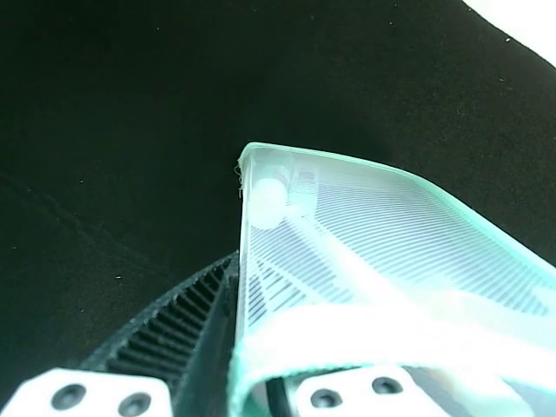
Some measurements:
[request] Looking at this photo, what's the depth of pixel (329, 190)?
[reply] Its depth is about 22 cm.
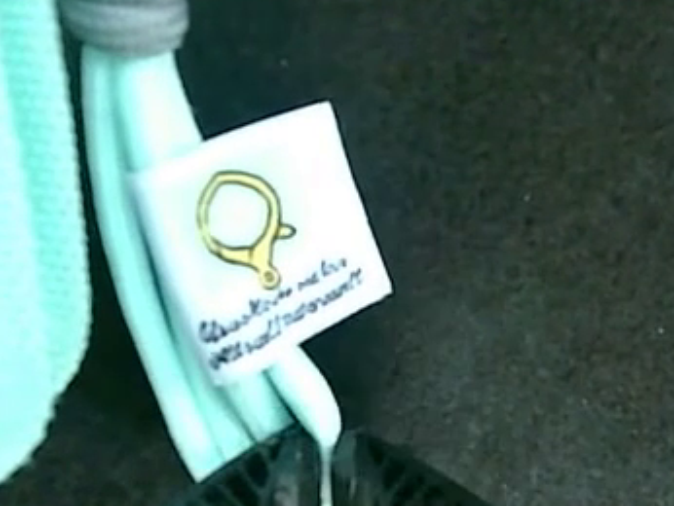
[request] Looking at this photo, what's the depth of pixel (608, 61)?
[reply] Its depth is about 13 cm.
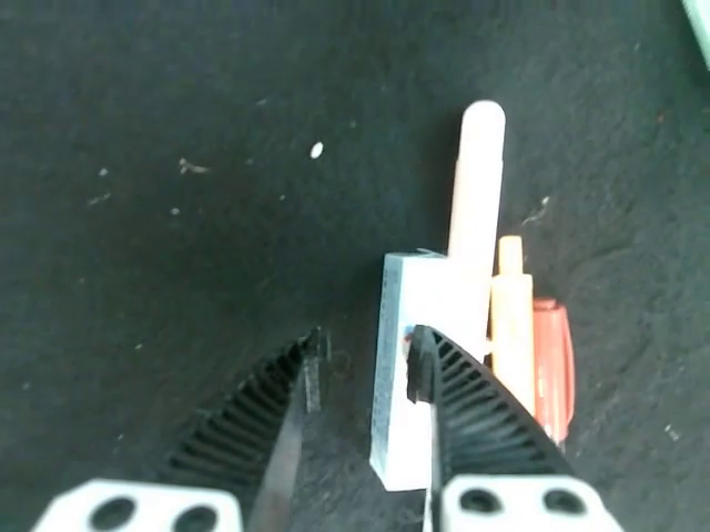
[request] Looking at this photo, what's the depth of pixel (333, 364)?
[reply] Its depth is about 14 cm.
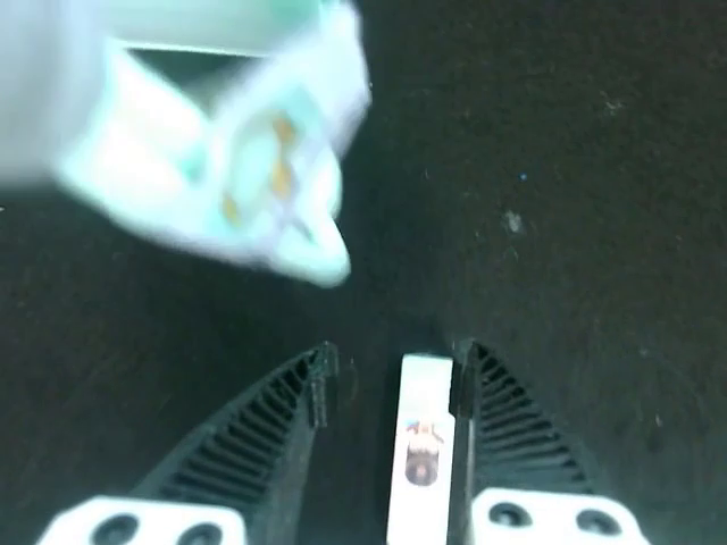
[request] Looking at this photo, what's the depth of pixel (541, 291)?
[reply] Its depth is about 17 cm.
